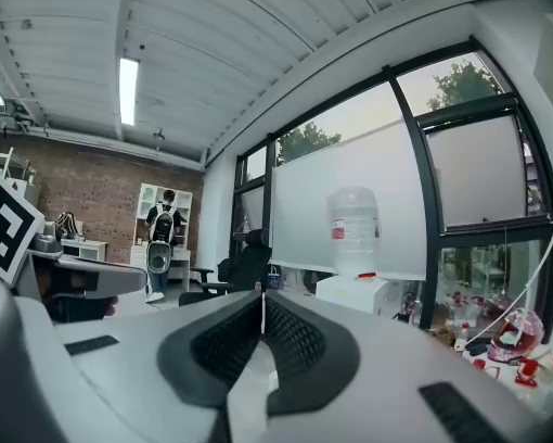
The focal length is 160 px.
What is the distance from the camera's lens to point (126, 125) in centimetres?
200.6

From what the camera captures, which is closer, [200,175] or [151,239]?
[151,239]

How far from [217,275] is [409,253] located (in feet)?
8.196

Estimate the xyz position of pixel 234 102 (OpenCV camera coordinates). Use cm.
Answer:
(-57.9, -170.1, 195.8)

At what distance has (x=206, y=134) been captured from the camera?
264.8cm

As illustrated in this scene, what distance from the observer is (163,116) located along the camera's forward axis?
2.025 meters

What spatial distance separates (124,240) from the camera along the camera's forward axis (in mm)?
2391

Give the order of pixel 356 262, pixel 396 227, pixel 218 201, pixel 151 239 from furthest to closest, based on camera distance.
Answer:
pixel 218 201, pixel 151 239, pixel 396 227, pixel 356 262

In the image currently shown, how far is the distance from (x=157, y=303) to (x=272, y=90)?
3.323m

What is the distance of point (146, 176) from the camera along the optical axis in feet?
8.852

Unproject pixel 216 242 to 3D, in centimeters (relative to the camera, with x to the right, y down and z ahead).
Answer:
(-100.1, 36.4, 262.7)

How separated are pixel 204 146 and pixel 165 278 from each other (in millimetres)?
2659

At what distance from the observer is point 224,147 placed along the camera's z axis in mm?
2711

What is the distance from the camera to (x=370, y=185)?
4.092ft

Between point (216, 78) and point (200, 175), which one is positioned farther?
point (200, 175)

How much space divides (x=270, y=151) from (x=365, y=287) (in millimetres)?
2090

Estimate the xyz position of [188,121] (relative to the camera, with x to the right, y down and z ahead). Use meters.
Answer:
(-1.474, -1.683, 2.235)

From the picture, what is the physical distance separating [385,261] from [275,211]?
137.0 cm

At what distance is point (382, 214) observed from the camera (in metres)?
1.168

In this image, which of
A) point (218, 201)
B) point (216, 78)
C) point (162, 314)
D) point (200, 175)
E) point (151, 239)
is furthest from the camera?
point (200, 175)

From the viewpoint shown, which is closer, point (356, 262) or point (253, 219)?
point (356, 262)

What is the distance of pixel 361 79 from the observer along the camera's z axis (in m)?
1.231

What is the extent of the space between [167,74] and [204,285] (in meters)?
2.403
